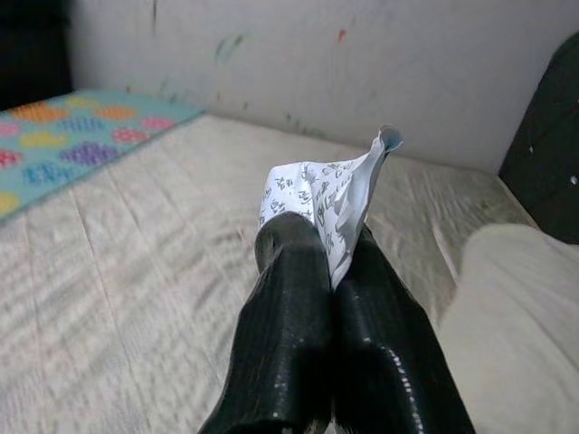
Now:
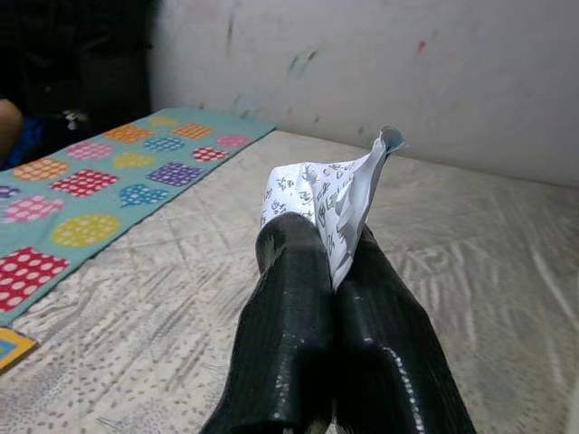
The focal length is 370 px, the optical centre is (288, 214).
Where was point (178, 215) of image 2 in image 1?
[87, 193]
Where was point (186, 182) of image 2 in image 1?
[100, 161]
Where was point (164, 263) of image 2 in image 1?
[64, 237]
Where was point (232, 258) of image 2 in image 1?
[140, 233]
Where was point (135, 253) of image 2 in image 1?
[32, 228]
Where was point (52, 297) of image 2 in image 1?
out of view
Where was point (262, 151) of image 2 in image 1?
[187, 133]
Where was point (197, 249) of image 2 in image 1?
[103, 224]
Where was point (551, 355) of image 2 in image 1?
[432, 310]
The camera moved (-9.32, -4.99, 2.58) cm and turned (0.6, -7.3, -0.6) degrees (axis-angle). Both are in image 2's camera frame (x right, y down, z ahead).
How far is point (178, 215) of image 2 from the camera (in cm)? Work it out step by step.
Same point in image 1: (87, 193)
Lens distortion: small
With the camera's turn undone = (87, 193) rotated by (-0.6, 7.3, 0.6) degrees = (145, 196)
Disparity in x = 145 - 178 = -33 px
Pixels from centre = 145 - 288 = -143 px
Depth = (focal length * move right - pixels from centre * move ahead) / disparity = (370 * (-9.32) - (-143) * 2.58) / (-33) = (-3448.4 - (-368.94)) / (-33) = -3079.46 / (-33) = 93.3 cm
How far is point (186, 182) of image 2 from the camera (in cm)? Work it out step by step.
Same point in image 1: (100, 161)
Lens distortion: small
With the camera's turn undone = (100, 161) rotated by (-0.6, 7.3, 0.6) degrees = (157, 166)
Disparity in x = 157 - 186 = -29 px
Pixels from centre = 157 - 288 = -131 px
Depth = (focal length * move right - pixels from centre * move ahead) / disparity = (370 * (-9.32) - (-131) * 2.58) / (-29) = (-3448.4 - (-337.98)) / (-29) = -3110.42 / (-29) = 107.3 cm
